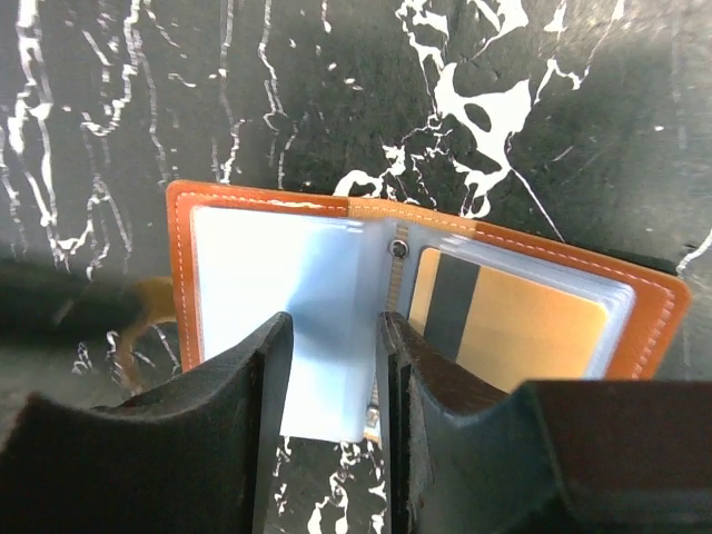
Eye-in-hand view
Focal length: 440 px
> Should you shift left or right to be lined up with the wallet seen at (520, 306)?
right
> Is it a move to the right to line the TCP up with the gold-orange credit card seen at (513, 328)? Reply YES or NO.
YES.
